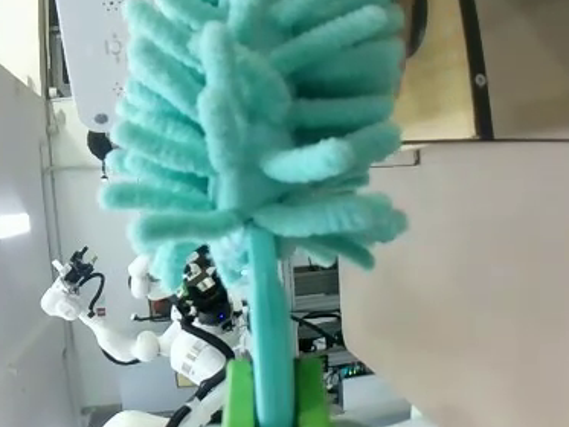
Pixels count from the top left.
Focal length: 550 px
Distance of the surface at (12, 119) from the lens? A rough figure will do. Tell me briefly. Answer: Estimated at 183 in.
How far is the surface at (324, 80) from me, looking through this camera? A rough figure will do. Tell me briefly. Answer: About 5 in from the camera.
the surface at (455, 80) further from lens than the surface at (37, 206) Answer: No.
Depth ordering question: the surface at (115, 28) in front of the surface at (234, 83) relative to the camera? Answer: No.
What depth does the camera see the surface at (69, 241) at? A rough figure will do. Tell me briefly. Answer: Roughly 230 in from the viewpoint.
